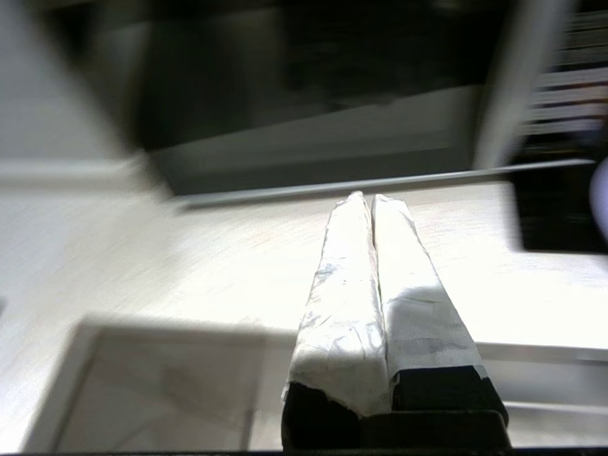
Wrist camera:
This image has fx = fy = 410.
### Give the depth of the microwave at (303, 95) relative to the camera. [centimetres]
around 38.9cm

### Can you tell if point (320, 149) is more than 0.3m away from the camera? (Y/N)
Y

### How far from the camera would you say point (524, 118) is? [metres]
around 0.392m

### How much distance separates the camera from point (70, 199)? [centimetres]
around 57.9cm

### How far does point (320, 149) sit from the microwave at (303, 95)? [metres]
around 0.068m

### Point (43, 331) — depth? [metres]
around 0.475m

